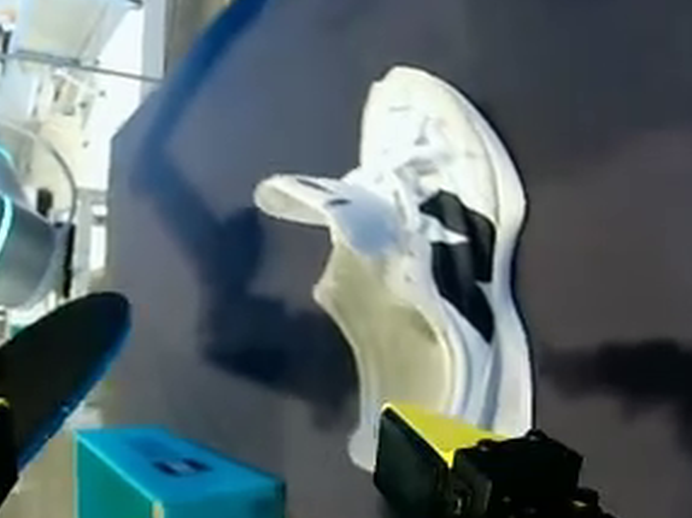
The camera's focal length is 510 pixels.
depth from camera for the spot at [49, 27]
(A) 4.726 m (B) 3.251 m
B
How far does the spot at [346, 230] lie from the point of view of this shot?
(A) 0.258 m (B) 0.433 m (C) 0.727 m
A
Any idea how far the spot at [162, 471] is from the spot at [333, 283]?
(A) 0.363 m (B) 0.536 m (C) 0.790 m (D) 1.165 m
A
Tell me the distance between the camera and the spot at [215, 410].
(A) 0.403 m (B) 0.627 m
B
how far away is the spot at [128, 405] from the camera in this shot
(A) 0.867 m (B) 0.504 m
A
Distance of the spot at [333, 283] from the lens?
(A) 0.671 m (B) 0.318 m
B
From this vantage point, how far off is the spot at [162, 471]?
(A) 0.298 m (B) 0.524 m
B
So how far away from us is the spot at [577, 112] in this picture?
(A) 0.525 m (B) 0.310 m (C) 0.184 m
B
